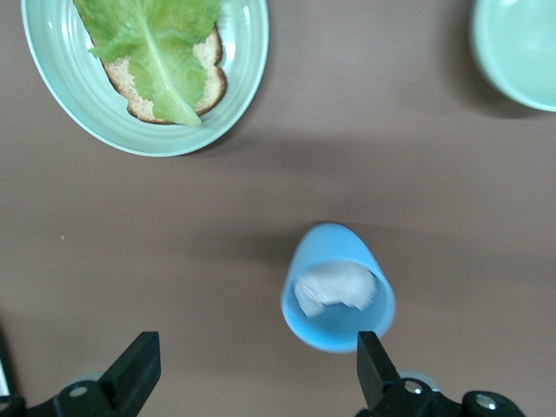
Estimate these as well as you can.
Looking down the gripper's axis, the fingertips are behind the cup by 11.2 centimetres.
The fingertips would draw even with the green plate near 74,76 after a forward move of 14.4 centimetres.
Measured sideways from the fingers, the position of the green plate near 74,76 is 17.2 centimetres left.
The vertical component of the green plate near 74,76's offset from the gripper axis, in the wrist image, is 17.0 centimetres up.
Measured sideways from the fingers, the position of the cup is 5.2 centimetres right.
